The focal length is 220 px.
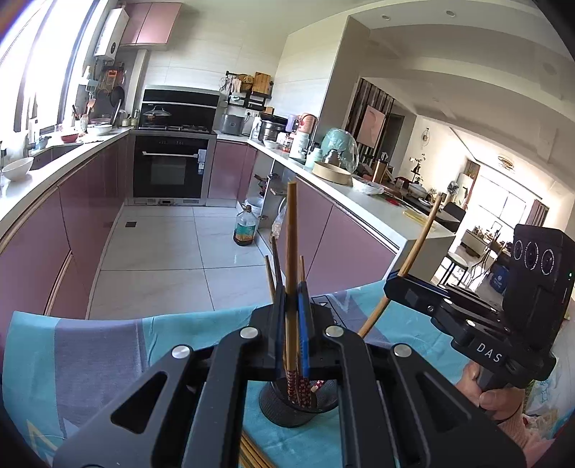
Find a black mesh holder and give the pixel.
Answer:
(298, 405)

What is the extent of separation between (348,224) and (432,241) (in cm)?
38.3

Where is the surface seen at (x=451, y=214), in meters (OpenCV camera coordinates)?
(2.196, -0.238, 2.401)

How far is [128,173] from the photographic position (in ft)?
5.467

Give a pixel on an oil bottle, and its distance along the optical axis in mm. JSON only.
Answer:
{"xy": [245, 226], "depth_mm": 1751}

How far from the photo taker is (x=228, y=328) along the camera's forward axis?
31.9cm

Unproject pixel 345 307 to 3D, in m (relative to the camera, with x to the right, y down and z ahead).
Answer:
(0.117, 0.157, 0.436)

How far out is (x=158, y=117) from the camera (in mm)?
1661

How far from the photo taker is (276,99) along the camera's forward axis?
2.219m

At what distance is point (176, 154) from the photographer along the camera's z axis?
1819 millimetres

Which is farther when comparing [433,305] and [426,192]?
[426,192]

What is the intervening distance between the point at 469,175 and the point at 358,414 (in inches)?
271.98

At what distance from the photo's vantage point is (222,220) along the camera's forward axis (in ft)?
6.905

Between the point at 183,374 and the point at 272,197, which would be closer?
the point at 183,374

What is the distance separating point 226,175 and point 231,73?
127.2 cm

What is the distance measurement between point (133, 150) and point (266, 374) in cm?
225.0

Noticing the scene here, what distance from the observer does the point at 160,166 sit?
5.960 feet

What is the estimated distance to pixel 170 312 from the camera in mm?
1047

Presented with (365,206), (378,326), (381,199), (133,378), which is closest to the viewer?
(133,378)

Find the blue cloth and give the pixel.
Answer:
(90,360)
